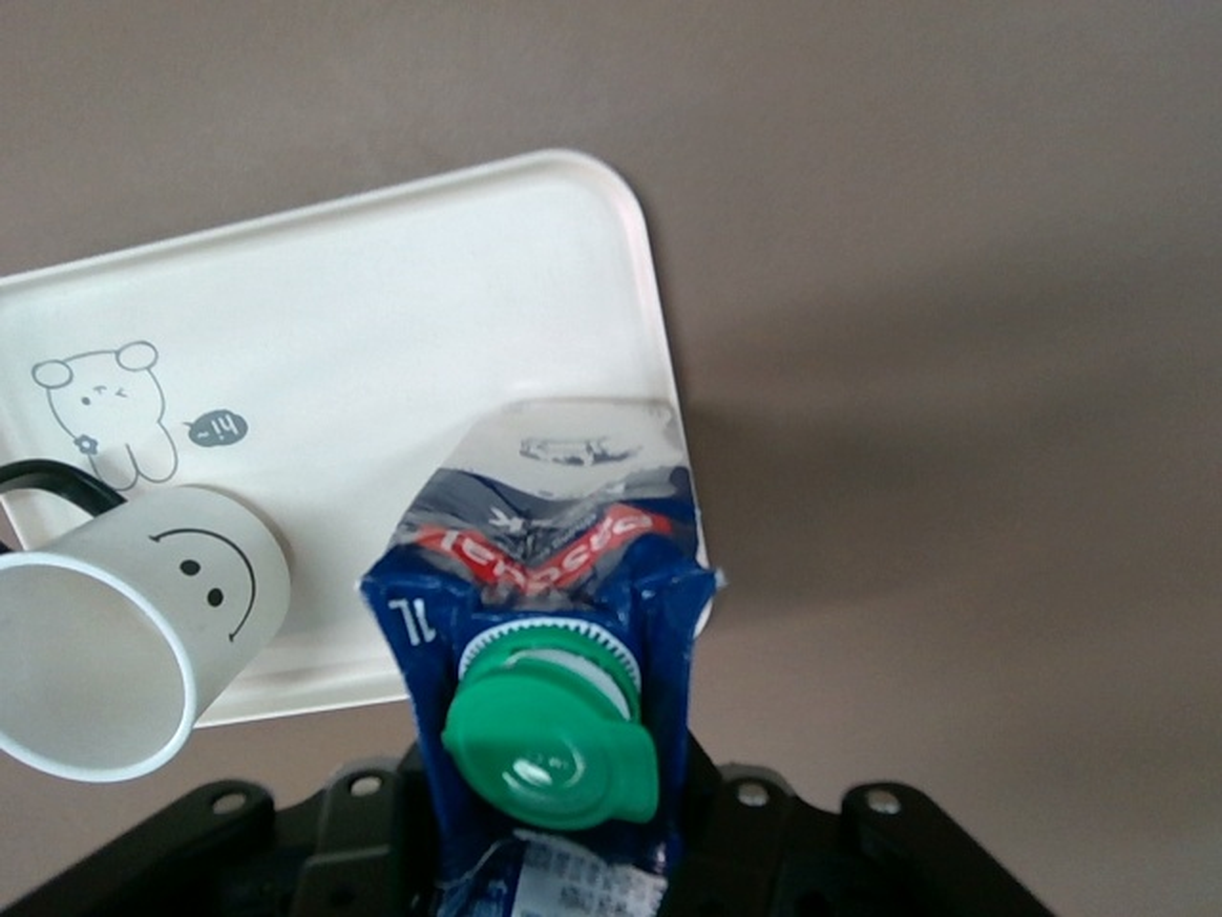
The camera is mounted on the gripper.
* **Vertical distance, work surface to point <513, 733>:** 22 centimeters.
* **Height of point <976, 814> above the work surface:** 0 centimeters.
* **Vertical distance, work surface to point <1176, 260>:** 0 centimeters.
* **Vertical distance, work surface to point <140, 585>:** 8 centimeters.
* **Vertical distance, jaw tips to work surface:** 17 centimeters.
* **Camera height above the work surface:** 31 centimeters.
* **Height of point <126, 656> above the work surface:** 4 centimeters.
